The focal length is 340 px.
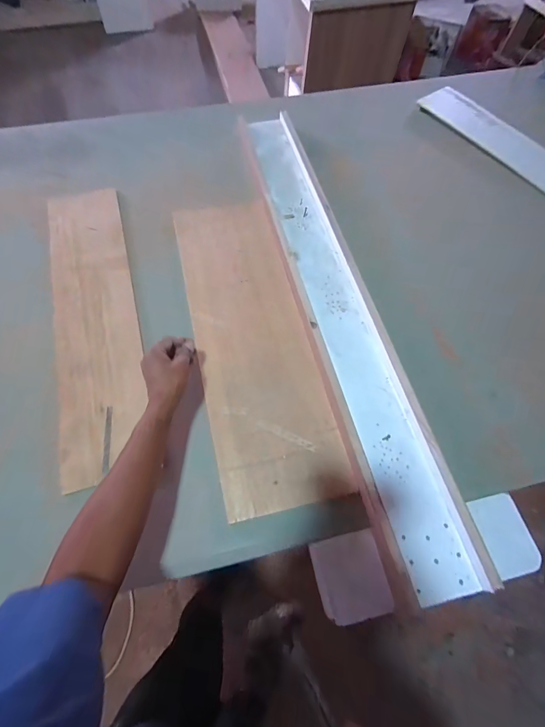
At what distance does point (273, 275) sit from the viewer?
77.0cm

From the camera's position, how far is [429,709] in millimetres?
1182

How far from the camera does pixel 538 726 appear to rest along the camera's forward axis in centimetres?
112.4

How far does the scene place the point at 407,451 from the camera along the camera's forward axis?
606 millimetres

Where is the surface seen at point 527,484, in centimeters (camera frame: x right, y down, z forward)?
(44.8, 21.6, 61.8)

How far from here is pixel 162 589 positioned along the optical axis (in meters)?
1.220

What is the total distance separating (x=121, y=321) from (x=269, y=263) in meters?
0.350

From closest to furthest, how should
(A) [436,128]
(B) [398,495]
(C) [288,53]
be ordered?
(B) [398,495] → (A) [436,128] → (C) [288,53]

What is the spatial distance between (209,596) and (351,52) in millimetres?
2635

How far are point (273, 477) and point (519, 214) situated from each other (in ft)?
3.200

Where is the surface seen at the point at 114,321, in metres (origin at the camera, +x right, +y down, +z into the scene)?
(-0.338, -0.088, 0.708)

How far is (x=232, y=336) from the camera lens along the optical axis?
70.0 centimetres

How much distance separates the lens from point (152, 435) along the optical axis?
1.538 feet

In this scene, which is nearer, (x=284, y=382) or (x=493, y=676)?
(x=284, y=382)

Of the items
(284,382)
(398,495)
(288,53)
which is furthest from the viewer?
(288,53)

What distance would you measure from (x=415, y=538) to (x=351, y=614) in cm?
15.2

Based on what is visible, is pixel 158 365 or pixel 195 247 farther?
pixel 195 247

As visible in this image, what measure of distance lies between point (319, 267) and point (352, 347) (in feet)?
0.704

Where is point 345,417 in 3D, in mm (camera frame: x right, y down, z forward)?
(128, 97, 606)

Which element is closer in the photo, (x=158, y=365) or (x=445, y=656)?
(x=158, y=365)

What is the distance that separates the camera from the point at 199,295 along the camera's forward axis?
2.410 feet

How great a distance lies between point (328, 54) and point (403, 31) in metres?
0.443

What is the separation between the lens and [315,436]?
61.9cm
